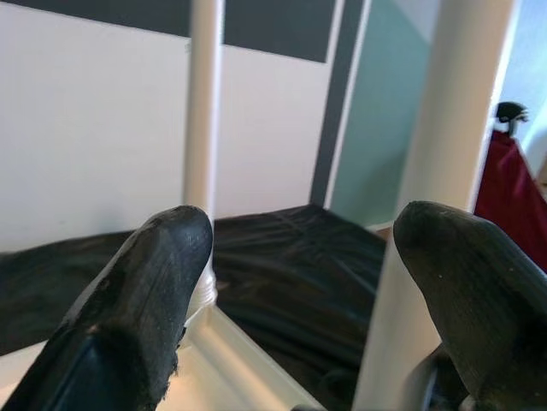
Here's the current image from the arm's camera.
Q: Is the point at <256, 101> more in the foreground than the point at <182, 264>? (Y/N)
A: N
